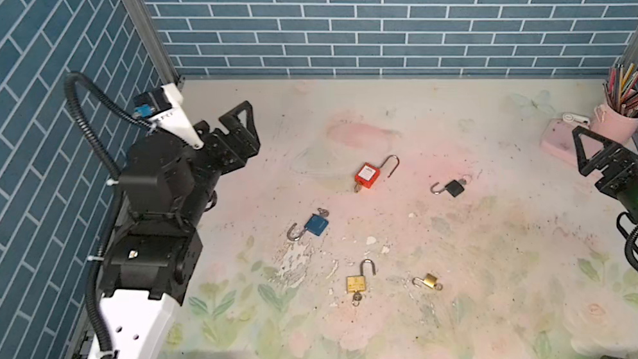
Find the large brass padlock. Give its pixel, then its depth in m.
(354, 283), 0.886 m
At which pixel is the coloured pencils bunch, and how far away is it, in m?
(627, 88), 1.060 m
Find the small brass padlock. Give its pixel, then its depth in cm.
(431, 280), 89.1 cm
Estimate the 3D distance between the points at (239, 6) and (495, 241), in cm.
77.2
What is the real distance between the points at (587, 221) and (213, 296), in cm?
75.9
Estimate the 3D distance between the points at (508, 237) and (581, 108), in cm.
44.2
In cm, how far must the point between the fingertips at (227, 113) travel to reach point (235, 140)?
9.2
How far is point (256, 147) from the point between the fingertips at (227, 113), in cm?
10.3
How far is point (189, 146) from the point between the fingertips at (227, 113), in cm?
10.4
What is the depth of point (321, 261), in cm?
92.2
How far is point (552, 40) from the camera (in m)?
1.186
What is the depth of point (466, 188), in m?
1.020
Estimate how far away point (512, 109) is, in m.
1.186
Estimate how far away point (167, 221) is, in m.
0.514
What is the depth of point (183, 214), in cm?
53.8
